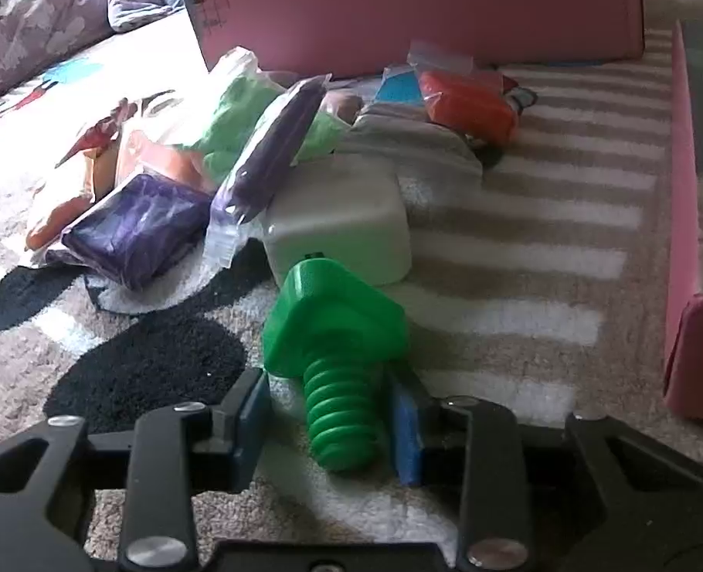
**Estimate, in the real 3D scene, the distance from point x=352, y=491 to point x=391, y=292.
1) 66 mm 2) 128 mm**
1) 66 mm

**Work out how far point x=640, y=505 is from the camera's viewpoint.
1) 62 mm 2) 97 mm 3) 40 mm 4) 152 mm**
1) 62 mm

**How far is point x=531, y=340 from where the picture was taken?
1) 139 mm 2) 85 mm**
1) 139 mm

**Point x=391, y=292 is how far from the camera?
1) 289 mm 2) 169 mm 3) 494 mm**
2) 169 mm

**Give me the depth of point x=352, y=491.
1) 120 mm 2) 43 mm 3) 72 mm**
1) 120 mm

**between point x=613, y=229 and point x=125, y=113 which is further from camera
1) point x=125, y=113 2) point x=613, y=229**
1) point x=125, y=113

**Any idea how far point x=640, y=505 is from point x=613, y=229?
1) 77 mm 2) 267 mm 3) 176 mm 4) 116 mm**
4) 116 mm

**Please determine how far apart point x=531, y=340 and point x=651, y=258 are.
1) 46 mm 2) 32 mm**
1) 46 mm

